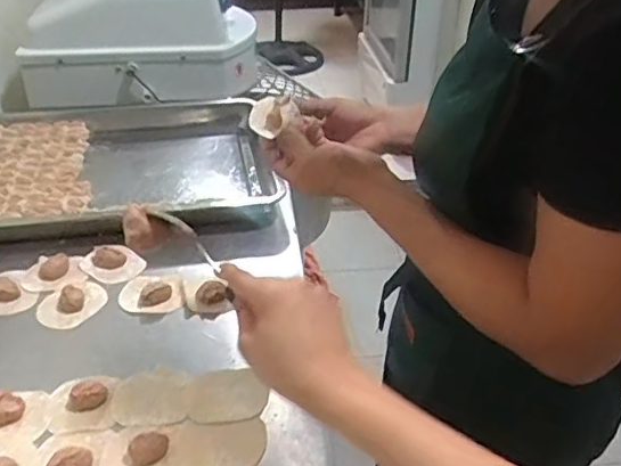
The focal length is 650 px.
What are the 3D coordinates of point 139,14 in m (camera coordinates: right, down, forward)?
(-0.416, -0.533, 1.574)

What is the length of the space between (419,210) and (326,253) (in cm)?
159.6

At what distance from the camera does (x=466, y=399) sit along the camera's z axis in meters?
0.773

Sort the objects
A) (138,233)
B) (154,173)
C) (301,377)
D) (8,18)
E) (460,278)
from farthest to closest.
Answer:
(8,18) > (154,173) > (460,278) > (138,233) > (301,377)

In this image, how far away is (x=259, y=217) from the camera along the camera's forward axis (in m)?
0.992

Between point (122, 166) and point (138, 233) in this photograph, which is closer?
point (138, 233)

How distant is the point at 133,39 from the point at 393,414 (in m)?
1.438

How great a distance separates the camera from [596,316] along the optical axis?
519 mm

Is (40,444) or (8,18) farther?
(8,18)

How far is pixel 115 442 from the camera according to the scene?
0.667m

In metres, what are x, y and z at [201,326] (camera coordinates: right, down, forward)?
(-0.136, 0.116, 0.809)

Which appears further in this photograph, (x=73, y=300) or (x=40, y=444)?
(x=73, y=300)

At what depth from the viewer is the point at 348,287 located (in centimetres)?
230.0

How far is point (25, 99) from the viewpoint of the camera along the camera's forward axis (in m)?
1.458

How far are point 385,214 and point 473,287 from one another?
108 mm

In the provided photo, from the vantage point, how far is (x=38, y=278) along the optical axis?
0.881 m

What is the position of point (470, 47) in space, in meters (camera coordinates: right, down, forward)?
(0.145, -0.170, 0.600)

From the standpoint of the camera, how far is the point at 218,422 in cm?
69.4

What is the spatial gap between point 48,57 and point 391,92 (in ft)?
5.459

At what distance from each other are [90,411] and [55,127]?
681 millimetres

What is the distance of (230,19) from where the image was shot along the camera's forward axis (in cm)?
164.1

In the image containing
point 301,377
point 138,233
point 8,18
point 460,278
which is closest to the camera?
point 301,377

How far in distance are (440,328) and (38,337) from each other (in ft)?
1.604
